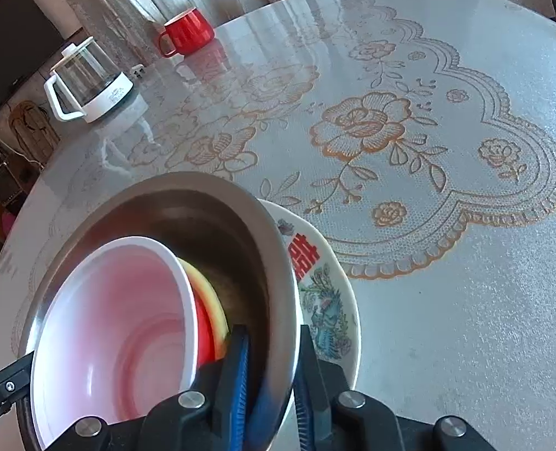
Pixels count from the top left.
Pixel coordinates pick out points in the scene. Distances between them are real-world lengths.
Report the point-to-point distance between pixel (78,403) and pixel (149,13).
1.935 meters

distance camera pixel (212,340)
0.108 meters

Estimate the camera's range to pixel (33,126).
1.829 meters

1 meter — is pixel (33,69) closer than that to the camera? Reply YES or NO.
NO

